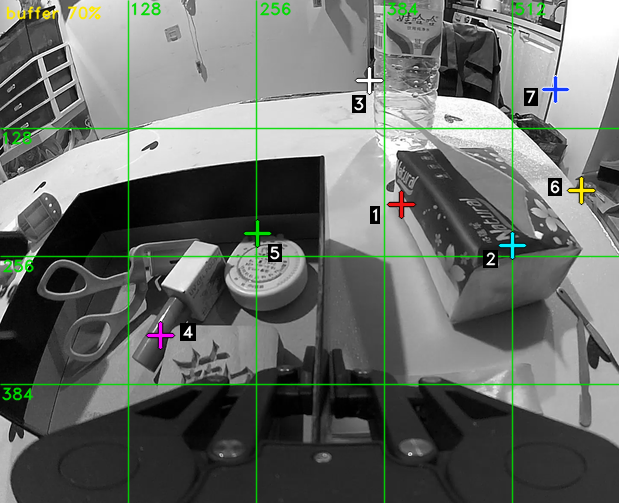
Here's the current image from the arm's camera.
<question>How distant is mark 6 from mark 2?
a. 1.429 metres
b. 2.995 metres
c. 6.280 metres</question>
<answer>a</answer>
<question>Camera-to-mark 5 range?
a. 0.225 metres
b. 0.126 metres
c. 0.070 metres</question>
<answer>a</answer>
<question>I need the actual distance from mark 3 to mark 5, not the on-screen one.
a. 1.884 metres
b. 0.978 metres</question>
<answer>b</answer>
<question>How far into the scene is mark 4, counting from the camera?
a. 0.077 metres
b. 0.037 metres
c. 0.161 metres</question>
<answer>c</answer>
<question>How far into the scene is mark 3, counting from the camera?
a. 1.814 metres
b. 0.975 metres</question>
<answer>b</answer>
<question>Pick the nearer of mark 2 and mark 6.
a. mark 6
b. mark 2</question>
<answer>b</answer>
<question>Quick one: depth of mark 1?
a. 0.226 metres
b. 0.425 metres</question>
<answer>a</answer>
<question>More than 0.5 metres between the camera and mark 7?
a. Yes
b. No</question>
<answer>a</answer>
